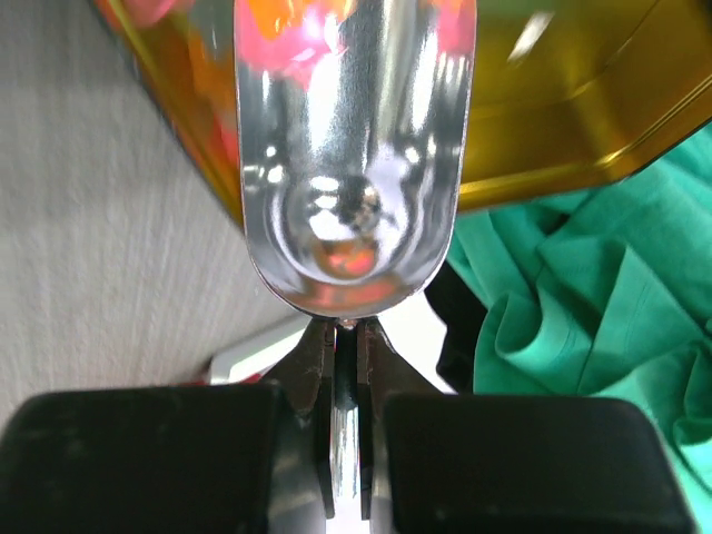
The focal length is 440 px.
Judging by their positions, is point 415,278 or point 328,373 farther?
point 415,278

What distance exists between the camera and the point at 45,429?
3.1cm

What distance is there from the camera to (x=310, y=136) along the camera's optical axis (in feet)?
0.295

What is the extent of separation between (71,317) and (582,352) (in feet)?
0.803

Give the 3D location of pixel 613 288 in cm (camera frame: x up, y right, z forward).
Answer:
(-1.2, 13.3, 22.5)

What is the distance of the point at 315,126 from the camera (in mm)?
89

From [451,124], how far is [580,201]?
0.224m

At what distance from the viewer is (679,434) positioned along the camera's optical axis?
0.637ft

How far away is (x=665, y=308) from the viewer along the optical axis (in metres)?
0.228

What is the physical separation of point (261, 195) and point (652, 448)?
3.23 inches

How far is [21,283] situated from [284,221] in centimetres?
12.8

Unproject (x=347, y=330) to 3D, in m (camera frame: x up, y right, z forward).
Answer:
(-0.015, -0.002, 0.102)

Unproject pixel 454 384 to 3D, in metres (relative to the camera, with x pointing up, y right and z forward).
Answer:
(-0.081, 0.067, 0.299)

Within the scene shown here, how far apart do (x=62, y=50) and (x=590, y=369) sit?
0.806 feet

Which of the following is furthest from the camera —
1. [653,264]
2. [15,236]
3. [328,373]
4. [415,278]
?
[653,264]

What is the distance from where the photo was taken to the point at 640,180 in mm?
259

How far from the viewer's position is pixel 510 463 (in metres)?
0.029

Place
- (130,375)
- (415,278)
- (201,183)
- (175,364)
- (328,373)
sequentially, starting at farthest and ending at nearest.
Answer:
(175,364)
(130,375)
(201,183)
(415,278)
(328,373)

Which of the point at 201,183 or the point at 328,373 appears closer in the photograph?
the point at 328,373

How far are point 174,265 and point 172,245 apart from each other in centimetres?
1.7

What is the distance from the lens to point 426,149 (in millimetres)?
95

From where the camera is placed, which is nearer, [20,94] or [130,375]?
[20,94]

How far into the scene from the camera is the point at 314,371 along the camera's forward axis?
8.1cm
